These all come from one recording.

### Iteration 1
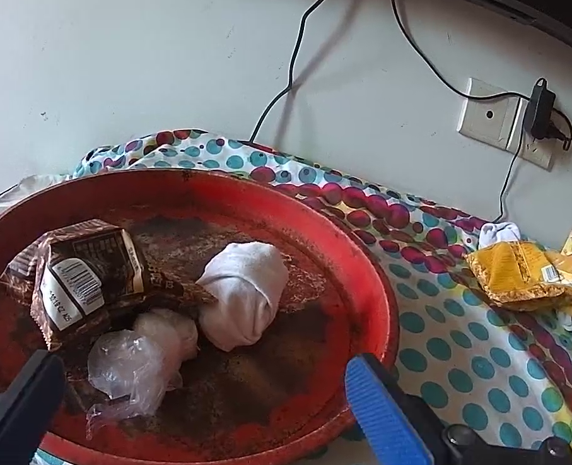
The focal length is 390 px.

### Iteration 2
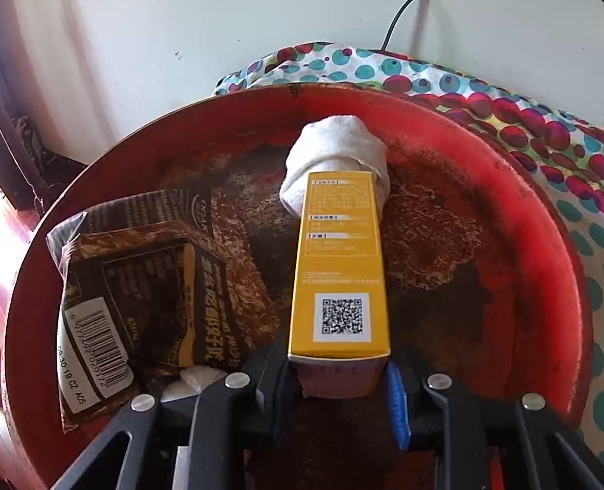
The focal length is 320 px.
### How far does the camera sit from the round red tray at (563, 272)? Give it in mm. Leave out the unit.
114

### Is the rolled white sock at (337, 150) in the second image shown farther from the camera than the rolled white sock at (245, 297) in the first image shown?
No.

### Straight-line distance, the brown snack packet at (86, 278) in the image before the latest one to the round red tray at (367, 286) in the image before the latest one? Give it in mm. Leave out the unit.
213

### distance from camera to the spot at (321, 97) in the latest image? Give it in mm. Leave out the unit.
239

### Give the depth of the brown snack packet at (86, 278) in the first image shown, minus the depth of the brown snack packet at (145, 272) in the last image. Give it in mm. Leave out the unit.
77

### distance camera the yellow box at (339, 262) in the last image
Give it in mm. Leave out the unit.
105

